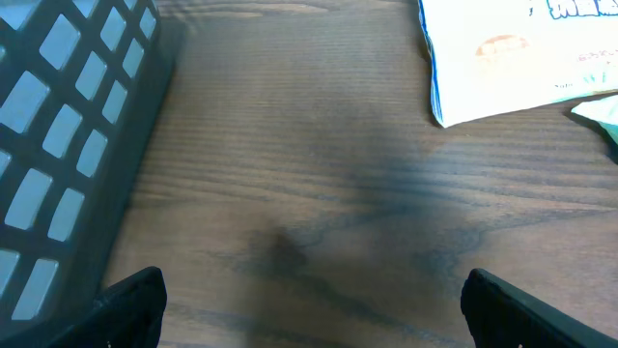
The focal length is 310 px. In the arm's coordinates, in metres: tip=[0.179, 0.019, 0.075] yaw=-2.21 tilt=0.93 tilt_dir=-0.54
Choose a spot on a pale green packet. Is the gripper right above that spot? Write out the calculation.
Pale green packet: at (600, 110)
Going straight down, the gripper lands at: (329, 306)
Error right in the picture ≈ 0.164 m
Error up in the picture ≈ 0.106 m
Picture right, in the arm's axes = (cos(yaw), sin(yaw)) = (cos(-2.21), sin(-2.21)) = (-0.597, -0.803)
Picture up, in the arm's axes = (-sin(yaw), cos(yaw)) = (0.803, -0.597)
Move = error right × picture right + error up × picture up = 0.164 × (-0.597, -0.803) + 0.106 × (0.803, -0.597) = (-0.013, -0.195) m
Goal = tip + move = (0.179, 0.019) + (-0.013, -0.195) = (0.166, -0.176) m
Length of the move = √((-0.013)² + (-0.195)²) = 0.195 m
Lined up (within 0.02 m)? 0.195 ≥ 0.02, so no
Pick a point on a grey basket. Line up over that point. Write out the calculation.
Grey basket: at (80, 95)
Going straight down, the gripper lands at: (329, 306)
Error right in the picture ≈ -0.121 m
Error up in the picture ≈ 0.094 m
Picture right, in the arm's axes = (cos(yaw), sin(yaw)) = (cos(-2.21), sin(-2.21)) = (-0.597, -0.803)
Picture up, in the arm's axes = (-sin(yaw), cos(yaw)) = (0.803, -0.597)
Move = error right × picture right + error up × picture up = -0.121 × (-0.597, -0.803) + 0.094 × (0.803, -0.597) = (0.148, 0.041) m
Goal = tip + move = (0.179, 0.019) + (0.148, 0.041) = (0.327, 0.060) m
Length of the move = √(0.148² + 0.041²) = 0.154 m
Lined up to begin with (within 0.02 m)? 0.154 ≥ 0.02, so no
